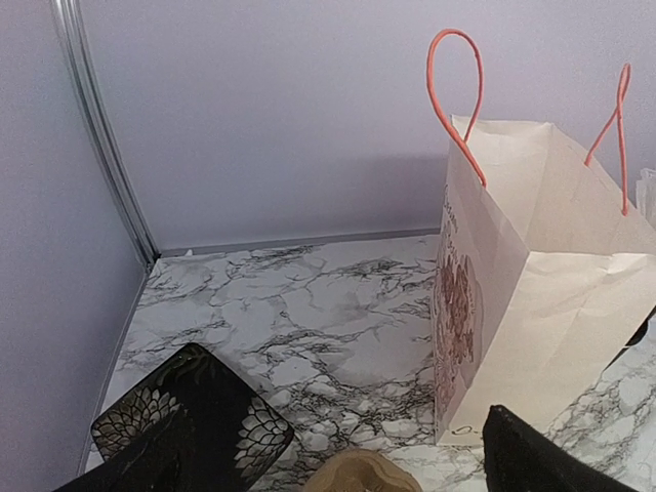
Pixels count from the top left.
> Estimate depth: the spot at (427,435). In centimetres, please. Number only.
33.3
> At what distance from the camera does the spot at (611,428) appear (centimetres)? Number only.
29.1
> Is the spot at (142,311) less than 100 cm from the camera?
Yep
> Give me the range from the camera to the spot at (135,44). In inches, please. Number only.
15.4
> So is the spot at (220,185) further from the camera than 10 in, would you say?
Yep
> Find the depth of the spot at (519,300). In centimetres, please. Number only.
16.9
